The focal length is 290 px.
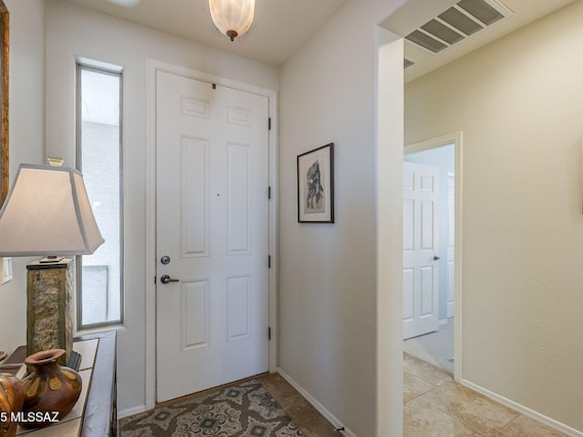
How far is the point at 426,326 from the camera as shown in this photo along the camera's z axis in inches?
131

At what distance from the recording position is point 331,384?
74.5 inches

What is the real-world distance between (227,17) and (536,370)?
272cm

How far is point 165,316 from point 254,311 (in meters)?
0.69

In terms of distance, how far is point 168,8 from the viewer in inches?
72.1

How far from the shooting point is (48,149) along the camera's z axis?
175cm

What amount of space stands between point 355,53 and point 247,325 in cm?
213

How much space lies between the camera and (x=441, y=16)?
6.01ft

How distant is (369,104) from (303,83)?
80cm

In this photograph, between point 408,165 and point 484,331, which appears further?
point 408,165

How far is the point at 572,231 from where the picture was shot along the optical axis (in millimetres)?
1739

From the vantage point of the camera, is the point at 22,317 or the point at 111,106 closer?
the point at 22,317

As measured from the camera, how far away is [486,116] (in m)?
2.17

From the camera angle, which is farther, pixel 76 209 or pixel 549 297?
pixel 549 297

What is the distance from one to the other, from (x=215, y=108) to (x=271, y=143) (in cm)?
52

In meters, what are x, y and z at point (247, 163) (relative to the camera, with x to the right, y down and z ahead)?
(-0.36, -0.46, 2.38)

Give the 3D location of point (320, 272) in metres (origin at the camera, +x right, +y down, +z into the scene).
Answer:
(0.20, 0.38, 2.01)

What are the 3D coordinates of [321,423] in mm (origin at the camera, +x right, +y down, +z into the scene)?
(194, 1332, 1855)

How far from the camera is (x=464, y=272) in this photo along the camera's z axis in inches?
90.9

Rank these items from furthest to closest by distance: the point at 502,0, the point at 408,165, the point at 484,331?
the point at 408,165
the point at 484,331
the point at 502,0

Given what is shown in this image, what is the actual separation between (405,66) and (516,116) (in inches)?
38.4

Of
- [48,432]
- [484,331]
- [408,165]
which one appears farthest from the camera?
[408,165]

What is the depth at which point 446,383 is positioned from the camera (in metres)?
2.31
